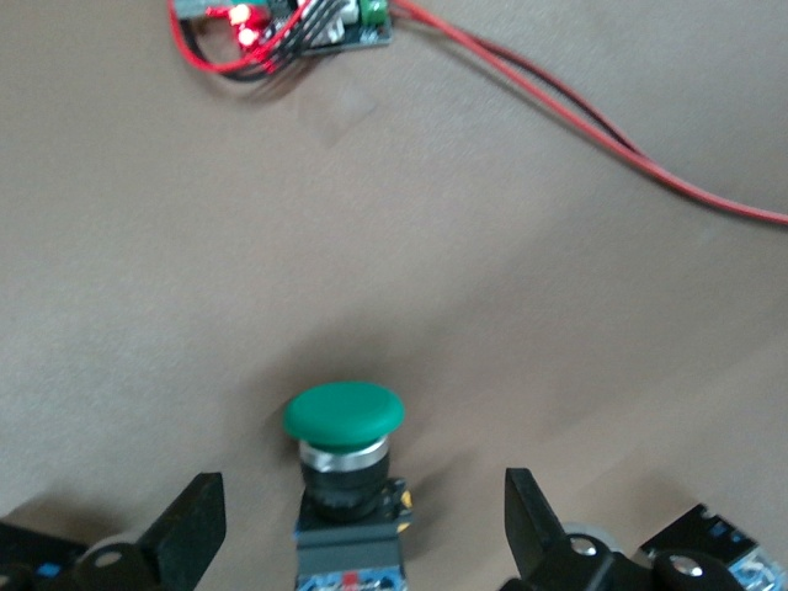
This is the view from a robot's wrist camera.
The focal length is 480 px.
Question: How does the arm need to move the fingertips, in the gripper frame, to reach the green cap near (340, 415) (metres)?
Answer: Move 0.008 metres left, 0.028 metres up and 0.013 metres back.

